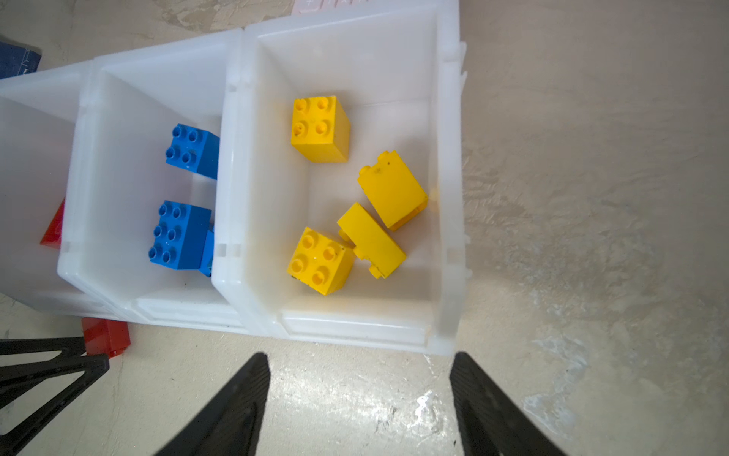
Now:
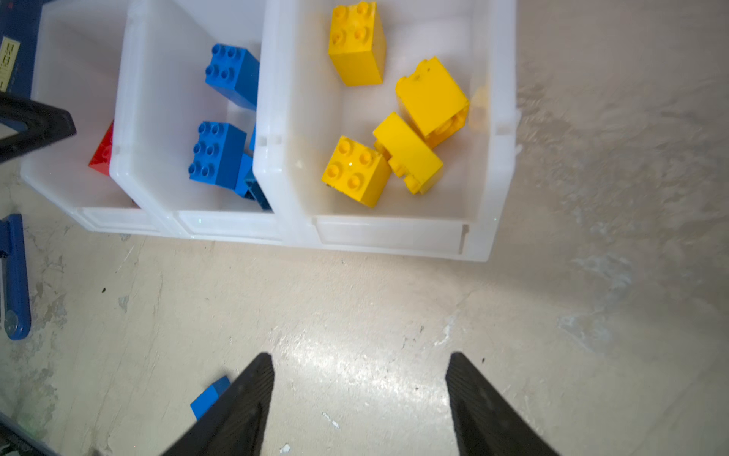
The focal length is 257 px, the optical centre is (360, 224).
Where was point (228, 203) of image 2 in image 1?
[193, 279]
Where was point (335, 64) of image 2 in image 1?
[299, 150]
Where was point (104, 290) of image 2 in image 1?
hidden
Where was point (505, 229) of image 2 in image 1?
[469, 309]
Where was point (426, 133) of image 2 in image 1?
[388, 226]
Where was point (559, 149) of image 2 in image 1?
[515, 232]
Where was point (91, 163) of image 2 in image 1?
[43, 241]
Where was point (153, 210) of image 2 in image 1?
[109, 302]
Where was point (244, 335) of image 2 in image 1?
hidden
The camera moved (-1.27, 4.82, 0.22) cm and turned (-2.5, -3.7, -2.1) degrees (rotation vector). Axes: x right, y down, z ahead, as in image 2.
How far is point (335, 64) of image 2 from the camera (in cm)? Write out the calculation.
Match in image 1: (299, 150)
Lens distortion: small, but non-square pixels can throw off triangulation
Depth ≈ 18.7 cm
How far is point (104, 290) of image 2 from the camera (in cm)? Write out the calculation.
Match in image 1: hidden, so can't triangulate
Depth ≈ 28.9 cm
